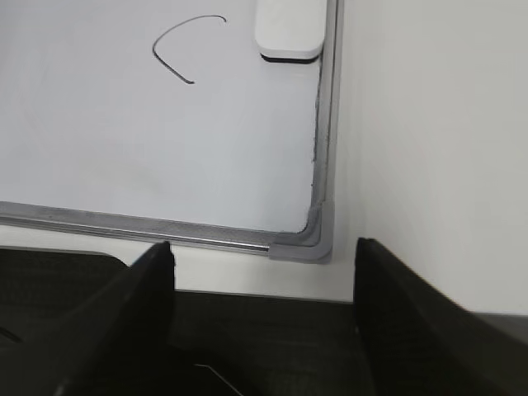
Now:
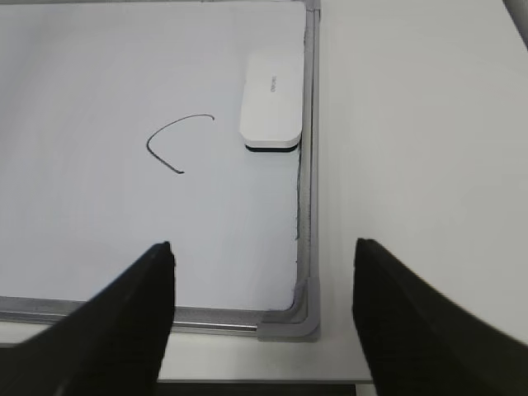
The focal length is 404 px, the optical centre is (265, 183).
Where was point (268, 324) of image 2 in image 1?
[280, 245]
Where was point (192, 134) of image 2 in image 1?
[202, 39]
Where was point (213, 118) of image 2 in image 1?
[225, 20]
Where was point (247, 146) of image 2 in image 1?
[262, 55]
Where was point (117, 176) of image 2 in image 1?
[122, 84]
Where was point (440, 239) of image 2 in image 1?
[463, 166]
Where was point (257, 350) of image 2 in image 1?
[269, 268]
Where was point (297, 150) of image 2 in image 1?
[318, 62]
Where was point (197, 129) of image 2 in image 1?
[208, 33]
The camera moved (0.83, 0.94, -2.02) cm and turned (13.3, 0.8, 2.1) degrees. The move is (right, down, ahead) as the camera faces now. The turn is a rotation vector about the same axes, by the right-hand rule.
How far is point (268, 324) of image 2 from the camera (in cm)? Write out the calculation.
In image 1: (280, 245)
Lens distortion: small
With the camera's turn undone = (280, 245) rotated by (-13.3, -0.8, -2.1) degrees = (279, 346)
Disparity in y = 346 - 324 = 22 px
Pixels from centre = 346 - 183 = 163 px
Depth = (focal length * move down - pixels from centre * move ahead) / disparity = (404 * 0.94 - 163 * (-2.02)) / 22 = (379.76 - (-329.26)) / 22 = 709.02 / 22 = 32.2 cm
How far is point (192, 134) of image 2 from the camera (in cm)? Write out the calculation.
In image 1: (202, 39)
Lens distortion: small
With the camera's turn undone = (202, 39) rotated by (-13.3, -0.8, -2.1) degrees = (196, 140)
Disparity in y = 140 - 134 = 6 px, too small to triangulate
Estimated depth ≈ 42.5 cm
